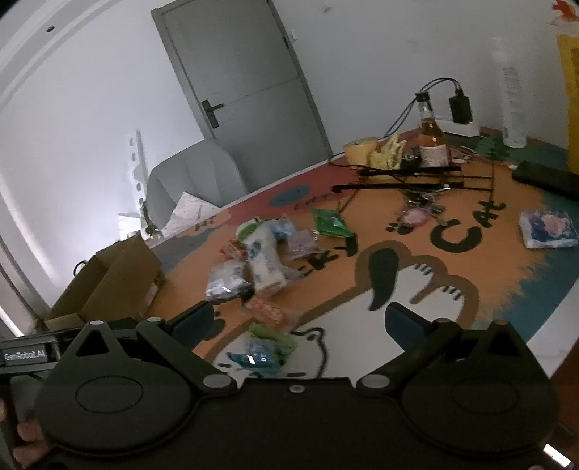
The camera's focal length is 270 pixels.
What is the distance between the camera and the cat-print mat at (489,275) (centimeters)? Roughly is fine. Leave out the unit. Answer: 22
